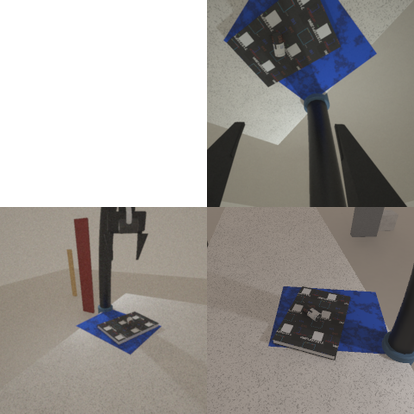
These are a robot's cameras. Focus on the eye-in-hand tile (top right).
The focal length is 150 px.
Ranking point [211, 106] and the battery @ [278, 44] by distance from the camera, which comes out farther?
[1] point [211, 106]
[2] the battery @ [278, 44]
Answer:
[1]
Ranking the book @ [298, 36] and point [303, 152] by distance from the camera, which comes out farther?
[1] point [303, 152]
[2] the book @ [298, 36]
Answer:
[1]
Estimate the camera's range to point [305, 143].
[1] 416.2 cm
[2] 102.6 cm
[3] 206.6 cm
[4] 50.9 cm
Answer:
[3]
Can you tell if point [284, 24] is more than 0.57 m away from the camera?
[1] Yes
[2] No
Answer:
[2]
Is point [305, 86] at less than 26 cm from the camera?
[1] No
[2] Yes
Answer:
[1]
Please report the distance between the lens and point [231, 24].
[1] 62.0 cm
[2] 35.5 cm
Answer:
[2]
